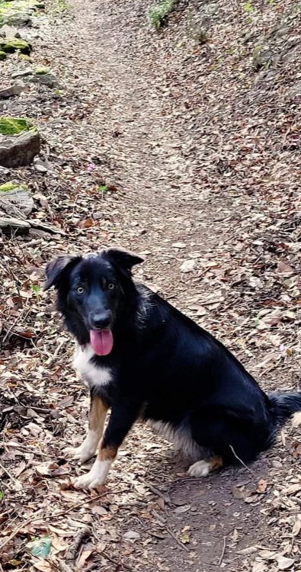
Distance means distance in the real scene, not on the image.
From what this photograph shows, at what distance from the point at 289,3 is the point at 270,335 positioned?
8.67 m

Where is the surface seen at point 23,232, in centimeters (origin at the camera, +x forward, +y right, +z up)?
(730, -145, 60)

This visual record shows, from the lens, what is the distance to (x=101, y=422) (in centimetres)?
455

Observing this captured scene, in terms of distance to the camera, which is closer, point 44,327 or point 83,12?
point 44,327

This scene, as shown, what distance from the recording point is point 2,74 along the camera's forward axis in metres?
12.9

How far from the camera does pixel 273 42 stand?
37.6ft

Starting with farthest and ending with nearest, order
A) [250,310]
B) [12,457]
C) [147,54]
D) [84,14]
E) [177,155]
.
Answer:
[84,14], [147,54], [177,155], [250,310], [12,457]

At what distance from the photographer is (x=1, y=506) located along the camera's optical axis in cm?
391

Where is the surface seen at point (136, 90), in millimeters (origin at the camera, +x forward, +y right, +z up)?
(14293, -304, 4340)

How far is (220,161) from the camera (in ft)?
32.0

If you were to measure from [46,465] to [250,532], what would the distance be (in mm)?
1445

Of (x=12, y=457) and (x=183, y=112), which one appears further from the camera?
(x=183, y=112)

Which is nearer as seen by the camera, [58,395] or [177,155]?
[58,395]

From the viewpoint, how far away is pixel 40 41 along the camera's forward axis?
642 inches

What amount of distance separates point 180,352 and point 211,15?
40.6 ft

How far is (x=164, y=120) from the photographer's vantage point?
12271 mm

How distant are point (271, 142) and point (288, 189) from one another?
1.58m

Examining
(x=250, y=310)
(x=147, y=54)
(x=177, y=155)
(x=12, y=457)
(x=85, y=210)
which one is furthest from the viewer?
(x=147, y=54)

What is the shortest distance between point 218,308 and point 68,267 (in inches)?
108

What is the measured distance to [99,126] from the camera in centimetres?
1174

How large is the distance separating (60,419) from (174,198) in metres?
4.90

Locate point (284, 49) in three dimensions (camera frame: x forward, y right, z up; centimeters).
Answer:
(1103, 230, 406)

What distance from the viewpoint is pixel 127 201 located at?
916 cm
